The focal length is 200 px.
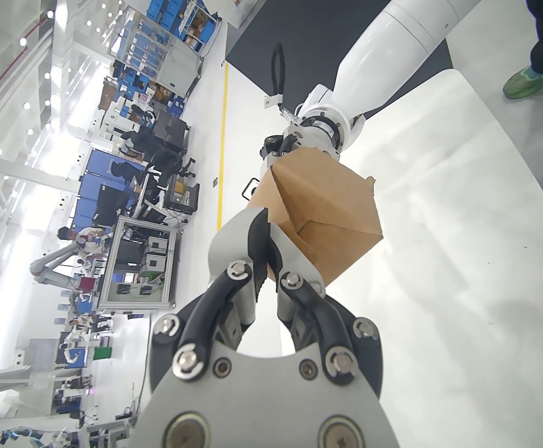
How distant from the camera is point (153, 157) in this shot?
3.230 meters

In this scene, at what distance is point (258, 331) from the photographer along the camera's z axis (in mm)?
1571

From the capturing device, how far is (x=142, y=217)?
3.100 meters

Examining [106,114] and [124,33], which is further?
[124,33]

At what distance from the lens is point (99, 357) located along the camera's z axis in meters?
5.432

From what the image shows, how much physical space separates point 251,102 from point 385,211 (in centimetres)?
258.1

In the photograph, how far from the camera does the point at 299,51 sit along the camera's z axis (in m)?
0.826

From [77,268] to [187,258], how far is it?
5621 millimetres

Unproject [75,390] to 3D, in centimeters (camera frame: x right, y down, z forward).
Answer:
(-633.8, 549.6, 603.1)

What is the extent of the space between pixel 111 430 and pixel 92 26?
928.4 centimetres

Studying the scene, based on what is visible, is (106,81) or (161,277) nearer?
(161,277)

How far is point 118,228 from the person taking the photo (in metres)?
2.673

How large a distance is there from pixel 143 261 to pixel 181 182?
1.317 m

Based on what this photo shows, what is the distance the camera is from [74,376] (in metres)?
6.112

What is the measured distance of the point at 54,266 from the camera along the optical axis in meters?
2.527

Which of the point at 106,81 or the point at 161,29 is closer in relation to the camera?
the point at 161,29

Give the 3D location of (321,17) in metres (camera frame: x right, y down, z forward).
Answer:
(0.216, -0.797, 0.716)

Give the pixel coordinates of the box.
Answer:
[326,203]
